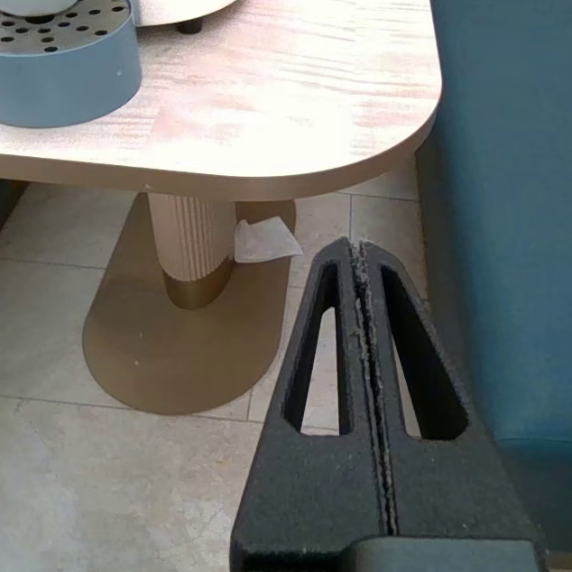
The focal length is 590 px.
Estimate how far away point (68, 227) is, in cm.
129.5
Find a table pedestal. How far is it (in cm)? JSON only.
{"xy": [176, 359], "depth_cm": 109.0}
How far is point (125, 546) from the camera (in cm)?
87.6
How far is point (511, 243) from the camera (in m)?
0.748
